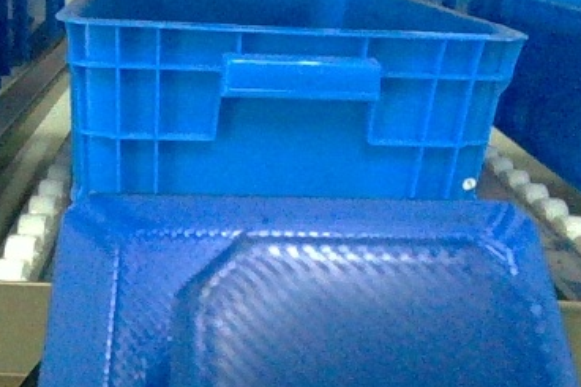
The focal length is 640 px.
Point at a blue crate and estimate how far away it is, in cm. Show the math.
Pixel: (286, 101)
Opposite edges: (71, 73), (506, 78)
Apparent size = √((506 - 71)² + (78 - 73)²) = 435 px
Actual size ≈ 29.5 cm
Distance from the camera = focal length × actual size / apparent size = 640 × 29.5 / 435 = 43.4 cm
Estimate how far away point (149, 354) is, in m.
0.073
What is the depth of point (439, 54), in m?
0.424
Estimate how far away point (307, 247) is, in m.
0.079
